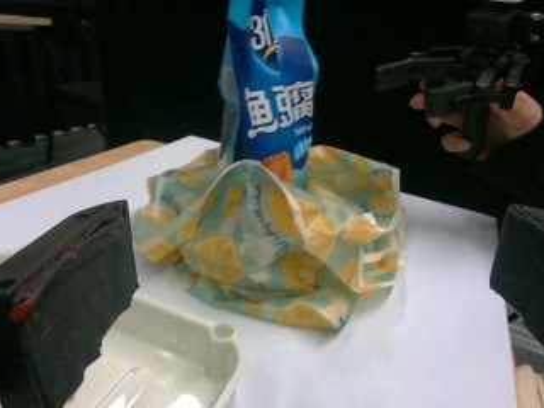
(1) Tell me how far into the scene the spot at pixel (60, 121) sits, measured from the camera. Answer in inches. Round it.
Solution: Estimated at 93 inches.
(2) Estimate the camera's range to the spot at pixel (247, 271). Answer in inches. Round it.
Solution: Looks like 11 inches.
(3) Tell me the distance between the camera and the spot at pixel (390, 238). Answer in inches. Round it.
Solution: It's about 14 inches away.
(4) Is the spot at pixel (289, 118) more distant from the camera than 20 inches? Return a boolean.
Solution: false
(5) Please give distance of the spot at pixel (220, 255) from the spot at pixel (289, 118). Answer in inches. Round it.
Solution: Somewhere around 6 inches.
(6) I'd like the distance from the camera to the spot at pixel (327, 266). Answer in inches. Round it.
Solution: I'd say 10 inches.
(7) Which of the two, the spot at pixel (77, 68) or the spot at pixel (220, 255), is further from the camera?
Solution: It's the spot at pixel (77, 68).
